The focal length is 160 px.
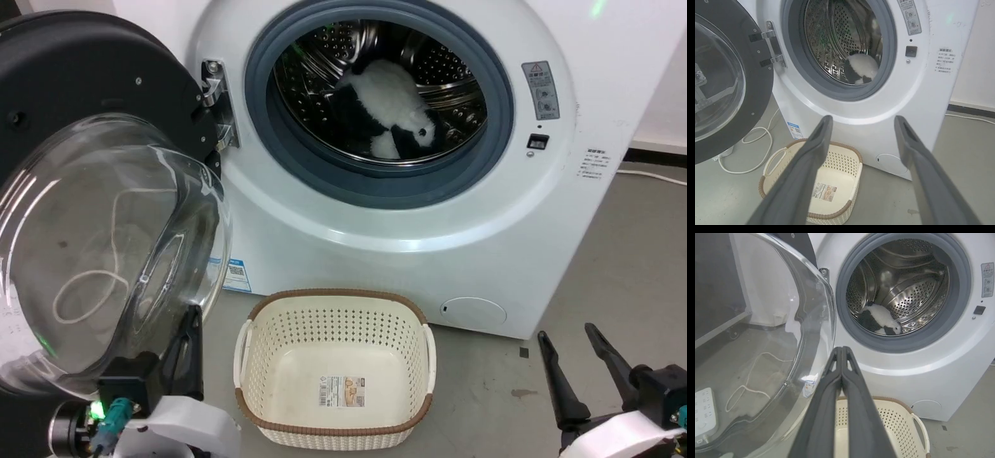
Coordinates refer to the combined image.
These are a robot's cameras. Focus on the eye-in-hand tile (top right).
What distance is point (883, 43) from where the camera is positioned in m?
0.334

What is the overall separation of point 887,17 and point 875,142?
0.363 m

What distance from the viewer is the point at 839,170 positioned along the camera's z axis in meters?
0.632

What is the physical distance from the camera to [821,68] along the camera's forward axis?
0.581m

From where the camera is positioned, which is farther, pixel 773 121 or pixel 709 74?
pixel 773 121

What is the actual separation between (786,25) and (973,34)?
29.85 inches

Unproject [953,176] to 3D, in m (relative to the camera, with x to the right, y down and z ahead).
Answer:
(0.425, 0.252, 0.565)

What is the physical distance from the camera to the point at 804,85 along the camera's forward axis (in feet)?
1.823

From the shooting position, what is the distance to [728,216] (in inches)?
22.31

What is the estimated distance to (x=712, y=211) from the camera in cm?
59.1

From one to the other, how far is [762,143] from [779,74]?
0.463 metres

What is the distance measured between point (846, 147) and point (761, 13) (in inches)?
19.26

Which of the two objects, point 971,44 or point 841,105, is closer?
point 841,105

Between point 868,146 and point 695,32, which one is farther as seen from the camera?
point 868,146

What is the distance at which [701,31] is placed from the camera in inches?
13.72

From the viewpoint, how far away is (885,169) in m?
0.582

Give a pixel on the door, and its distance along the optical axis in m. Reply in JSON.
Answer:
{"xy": [758, 93], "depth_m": 0.489}

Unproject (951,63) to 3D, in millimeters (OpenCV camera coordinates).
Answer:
(202, -94, 273)
